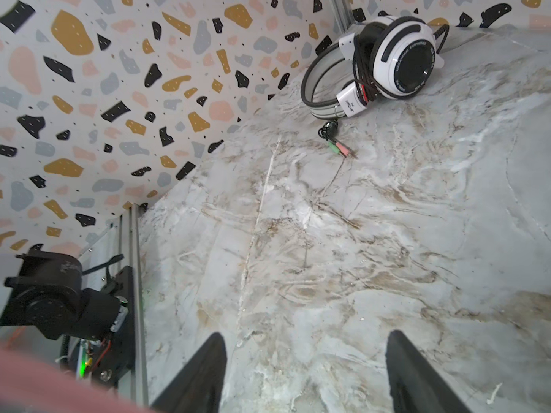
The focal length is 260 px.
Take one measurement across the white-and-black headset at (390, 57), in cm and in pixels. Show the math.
Real size ≈ 26.7 cm
Endpoints: (301, 87), (445, 40)
Size in the image = sqrt((445 - 301)^2 + (87 - 40)^2) = 151 px
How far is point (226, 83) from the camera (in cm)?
64.2
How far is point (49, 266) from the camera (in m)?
0.340
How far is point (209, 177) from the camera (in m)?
0.560
